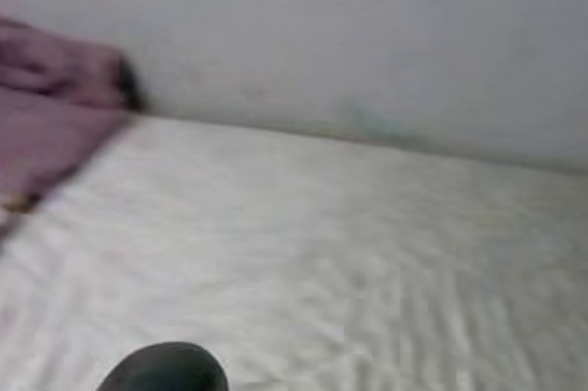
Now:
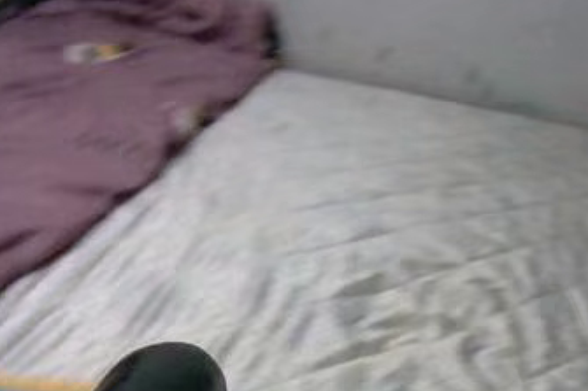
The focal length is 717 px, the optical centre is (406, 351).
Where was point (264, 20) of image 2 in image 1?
[115, 69]
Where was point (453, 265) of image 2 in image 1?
[269, 380]
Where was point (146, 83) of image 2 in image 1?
out of view
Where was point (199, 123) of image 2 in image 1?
[18, 209]
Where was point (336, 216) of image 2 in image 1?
[148, 324]
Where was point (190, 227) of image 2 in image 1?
out of view
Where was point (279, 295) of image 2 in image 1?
out of view
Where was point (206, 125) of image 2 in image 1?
[29, 208]
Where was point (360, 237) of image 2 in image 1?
hidden
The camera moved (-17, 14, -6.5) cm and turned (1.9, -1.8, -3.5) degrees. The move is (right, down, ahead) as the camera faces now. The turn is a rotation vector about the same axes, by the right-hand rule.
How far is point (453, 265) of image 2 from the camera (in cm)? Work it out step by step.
Same point in image 1: (269, 380)
Lens distortion: small
With the camera's turn undone = (269, 380) rotated by (-1.9, 1.8, 3.5) degrees = (290, 396)
Shift in x = 290 - 453 = -163 px
Pixels from centre = 290 - 406 = -116 px
Depth = (focal length × move right - pixels from centre × move ahead) / shift = (717 × (-17) - (-116) × (-6.5)) / (-163) = (-12189 - 754) / (-163) = -12943 / (-163) = 79.4 cm
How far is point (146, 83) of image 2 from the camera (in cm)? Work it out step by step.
Same point in image 1: out of view, so can't triangulate
Depth by eye ≈ 105.4 cm
